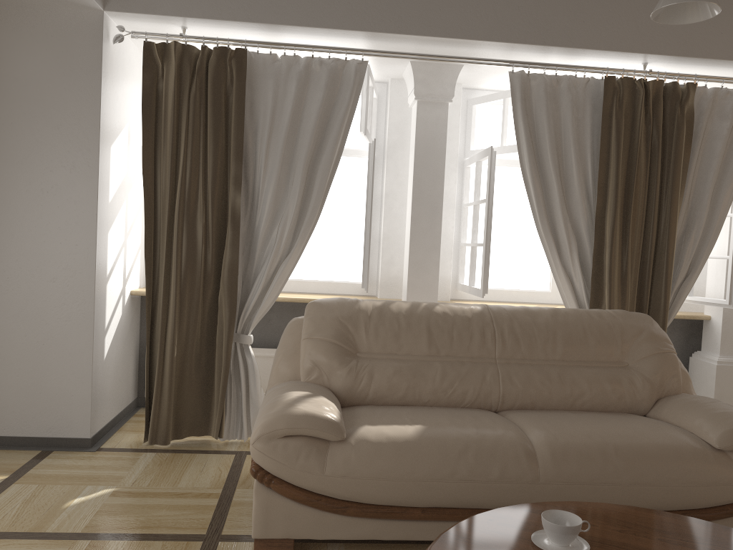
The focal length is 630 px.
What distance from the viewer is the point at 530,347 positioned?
295 cm

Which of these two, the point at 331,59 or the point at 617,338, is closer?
the point at 617,338

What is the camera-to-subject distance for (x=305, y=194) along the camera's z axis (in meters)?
3.64

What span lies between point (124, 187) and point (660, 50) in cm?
317

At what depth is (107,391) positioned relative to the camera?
364 cm

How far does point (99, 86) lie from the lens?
3.30m

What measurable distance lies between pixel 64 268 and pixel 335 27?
1.91m

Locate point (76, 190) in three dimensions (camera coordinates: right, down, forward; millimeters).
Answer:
(-1516, -443, 3315)

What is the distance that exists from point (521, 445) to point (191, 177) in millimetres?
2204

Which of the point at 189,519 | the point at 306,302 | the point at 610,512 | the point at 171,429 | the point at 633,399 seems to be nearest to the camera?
the point at 610,512

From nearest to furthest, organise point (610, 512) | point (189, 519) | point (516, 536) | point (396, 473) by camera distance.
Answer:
1. point (516, 536)
2. point (610, 512)
3. point (396, 473)
4. point (189, 519)

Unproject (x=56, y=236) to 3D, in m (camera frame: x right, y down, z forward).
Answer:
(-1.62, -0.20, 3.32)

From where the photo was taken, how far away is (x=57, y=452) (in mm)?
3320

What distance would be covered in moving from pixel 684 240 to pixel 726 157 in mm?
560

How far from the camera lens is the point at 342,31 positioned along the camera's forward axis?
3405mm

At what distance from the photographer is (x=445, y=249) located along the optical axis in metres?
4.40

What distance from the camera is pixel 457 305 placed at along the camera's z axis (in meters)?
3.11

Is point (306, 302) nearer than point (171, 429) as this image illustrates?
No

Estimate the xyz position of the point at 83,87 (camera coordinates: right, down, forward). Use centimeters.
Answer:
(-147, -97, 329)

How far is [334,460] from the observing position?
2.27 metres

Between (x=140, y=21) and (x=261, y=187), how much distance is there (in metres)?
1.09

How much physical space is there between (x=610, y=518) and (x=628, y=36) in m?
2.72

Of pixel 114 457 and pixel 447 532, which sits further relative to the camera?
pixel 114 457
